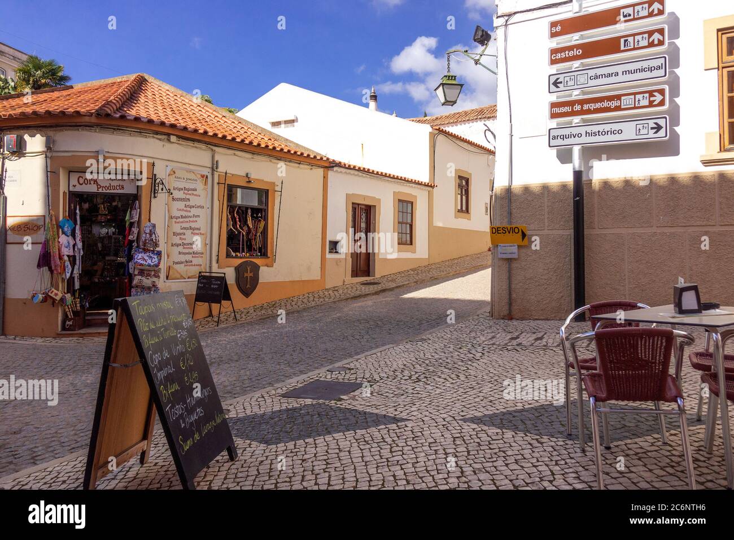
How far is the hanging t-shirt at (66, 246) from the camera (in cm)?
964.1
